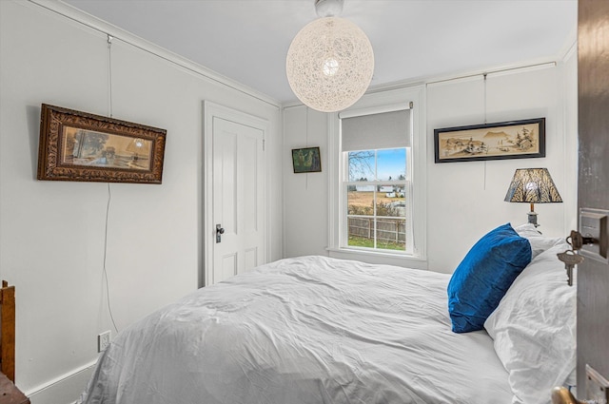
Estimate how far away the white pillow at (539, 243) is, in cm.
139.5
